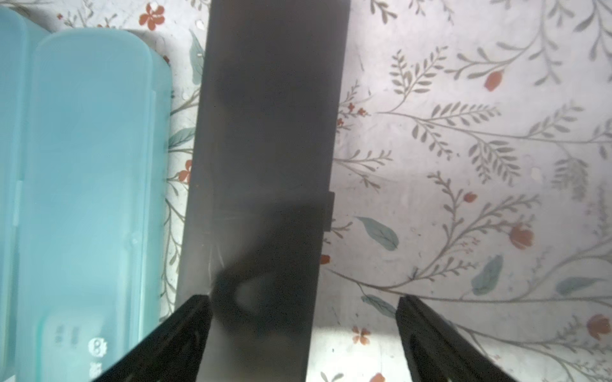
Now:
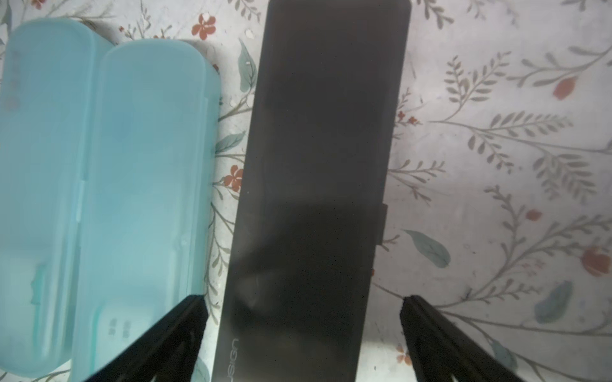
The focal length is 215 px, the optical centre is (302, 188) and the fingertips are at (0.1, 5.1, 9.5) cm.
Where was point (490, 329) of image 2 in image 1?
[435, 304]
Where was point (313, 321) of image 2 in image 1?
[269, 310]
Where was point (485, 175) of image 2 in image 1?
[427, 162]
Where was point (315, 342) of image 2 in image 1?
[272, 330]
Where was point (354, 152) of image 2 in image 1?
[304, 143]
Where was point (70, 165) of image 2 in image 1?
[4, 163]
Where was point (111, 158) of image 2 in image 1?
[51, 155]
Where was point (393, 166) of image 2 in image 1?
[345, 156]
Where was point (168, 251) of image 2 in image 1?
[118, 251]
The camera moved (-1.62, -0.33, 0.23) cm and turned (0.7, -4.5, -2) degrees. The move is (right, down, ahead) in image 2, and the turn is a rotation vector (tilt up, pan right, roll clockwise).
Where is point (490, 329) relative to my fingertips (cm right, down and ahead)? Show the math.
Same point in image 1: (435, 304)
Lens distortion: small
Corrected for the turn = (435, 304) rotated by (-0.7, 4.5, 2) degrees = (456, 319)
Parallax in x = 456 − 490 = -34 px
Pixels from centre = 456 − 302 = 154 px
Depth = (focal length × move right − pixels from centre × move ahead) ÷ parallax = (215 × (-1.62) − 154 × 0.23) ÷ (-34) = (-348.3 − 35.42) ÷ (-34) = -383.72 ÷ (-34) = 11.3 cm
Right of the camera ≈ 9.9 cm
Down from the camera ≈ 7.0 cm
From the fingertips = (right, down, depth) − fingertips = (9.9, 7.0, 11.3) − (0.1, 5.1, 9.5) = (9.8, 1.9, 1.8) cm
Between the fingers? no
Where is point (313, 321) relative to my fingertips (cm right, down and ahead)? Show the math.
Same point in image 1: (269, 310)
Lens distortion: small
Corrected for the turn = (269, 310) rotated by (-0.7, 4.5, 2) degrees = (282, 311)
Parallax in x = 282 − 313 = -31 px
Pixels from centre = 282 − 302 = -20 px
Depth = (focal length × move right − pixels from centre × move ahead) ÷ parallax = (215 × (-1.62) − (-20) × 0.23) ÷ (-31) = (-348.3 − (-4.6)) ÷ (-31) = -343.7 ÷ (-31) = 11.1 cm
Right of the camera ≈ 0.5 cm
Down from the camera ≈ 6.4 cm
From the fingertips = (right, down, depth) − fingertips = (0.5, 6.4, 11.1) − (0.1, 5.1, 9.5) = (0.4, 1.3, 1.6) cm
Between the fingers? no
